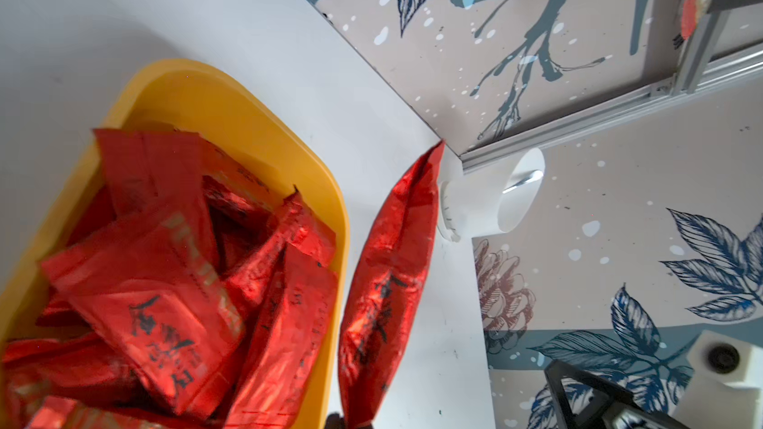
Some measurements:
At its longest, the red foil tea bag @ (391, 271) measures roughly 9 centimeters.
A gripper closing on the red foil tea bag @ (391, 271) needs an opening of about 2 centimeters.
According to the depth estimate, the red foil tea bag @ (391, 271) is 10 centimeters from the camera.
